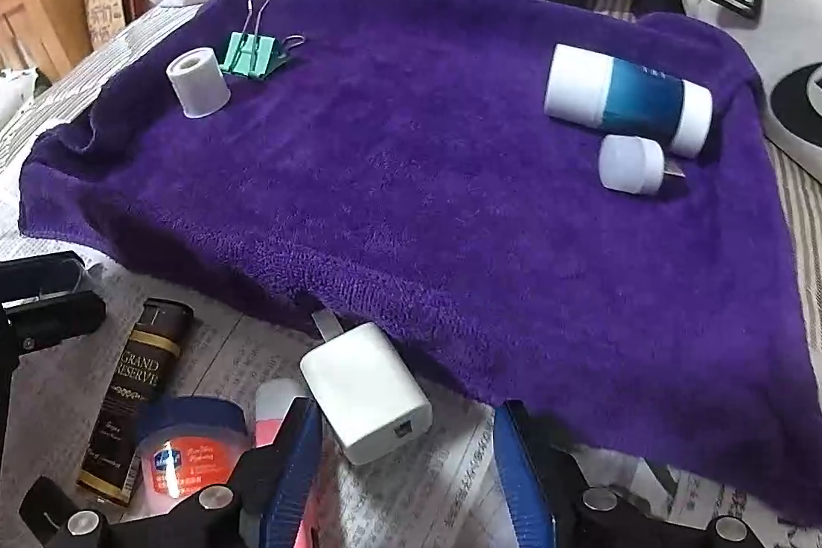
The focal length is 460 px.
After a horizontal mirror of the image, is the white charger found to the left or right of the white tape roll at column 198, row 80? Left
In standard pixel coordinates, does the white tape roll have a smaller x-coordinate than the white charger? Yes
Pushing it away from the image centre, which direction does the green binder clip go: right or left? Left
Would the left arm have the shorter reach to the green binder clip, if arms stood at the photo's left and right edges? Yes
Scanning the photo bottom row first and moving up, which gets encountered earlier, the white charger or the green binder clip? The white charger
